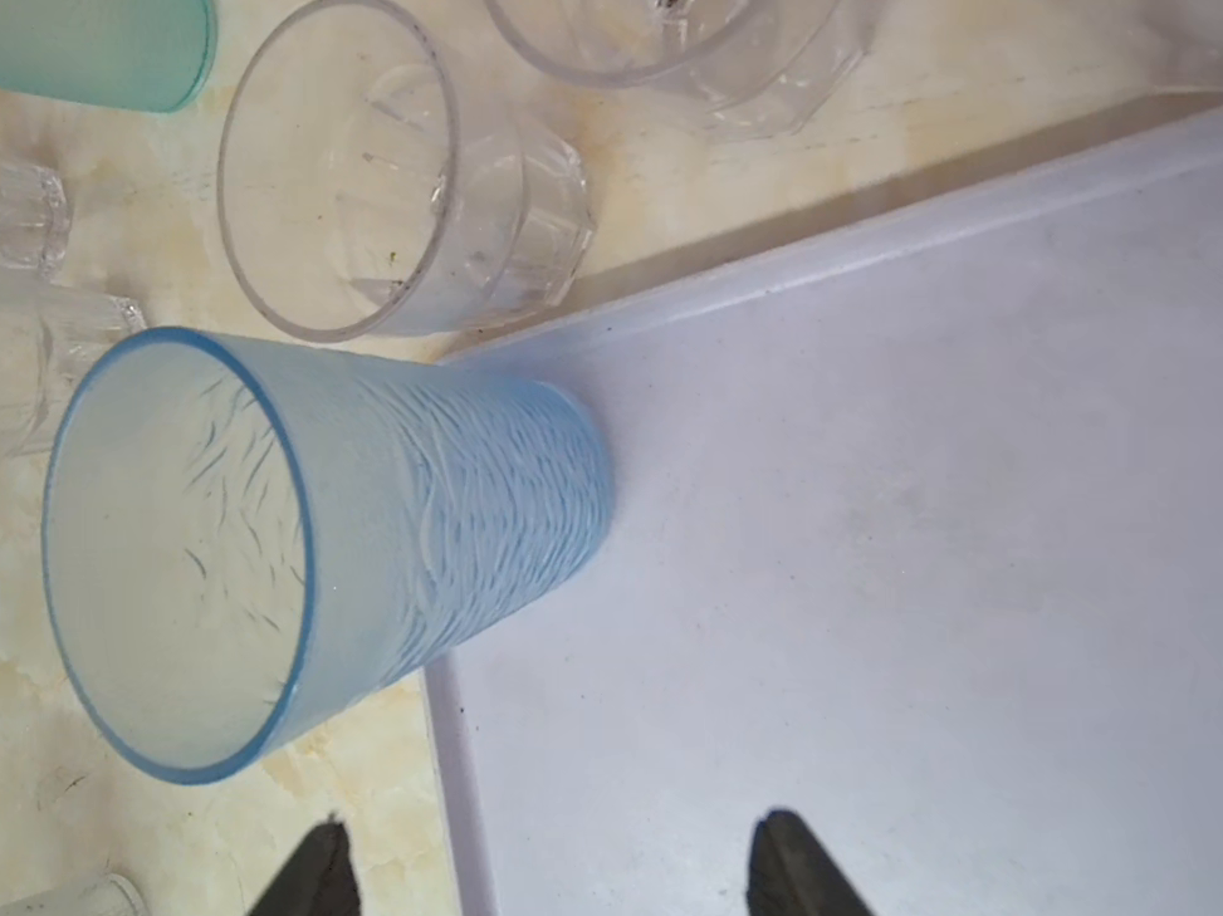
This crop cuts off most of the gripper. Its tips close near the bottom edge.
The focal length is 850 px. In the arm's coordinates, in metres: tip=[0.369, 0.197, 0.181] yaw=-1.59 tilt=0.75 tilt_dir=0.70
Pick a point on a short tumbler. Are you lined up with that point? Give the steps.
Short tumbler: at (312, 514)
Going straight down, the gripper lands at: (847, 610)
Gap right in the image: about -0.061 m
Gap up in the image: about 0.032 m
Image right, in the arm's axes = (cos(yaw), sin(yaw)) = (cos(-1.59), sin(-1.59)) = (-0.019, -1.000)
Image up, in the arm's axes = (-sin(yaw), cos(yaw)) = (1.000, -0.019)
Move = gap right * image right + gap up * image up = -0.061 * (-0.019, -1.000) + 0.032 * (1.000, -0.019) = (0.033, 0.060) m
Goal = tip + move = (0.369, 0.197) + (0.033, 0.060) = (0.402, 0.257) m
Distance to move = sqrt(0.033^2 + 0.060^2) = 0.068 m
Lined up (within 0.02 m)? 0.068 >= 0.02, so no
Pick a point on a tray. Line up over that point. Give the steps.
Tray: at (1201, 539)
Going straight down, the gripper lands at: (847, 610)
Gap right in the image: about 0.080 m
Gap up in the image: about 0.023 m
Image right, in the arm's axes = (cos(yaw), sin(yaw)) = (cos(-1.59), sin(-1.59)) = (-0.019, -1.000)
Image up, in the arm's axes = (-sin(yaw), cos(yaw)) = (1.000, -0.019)
Move = gap right * image right + gap up * image up = 0.080 * (-0.019, -1.000) + 0.023 * (1.000, -0.019) = (0.021, -0.080) m
Goal = tip + move = (0.369, 0.197) + (0.021, -0.080) = (0.390, 0.117) m
Distance to move = sqrt(0.021^2 + (-0.080)^2) = 0.083 m
Already lined up (within 0.02 m)? 0.083 >= 0.02, so no
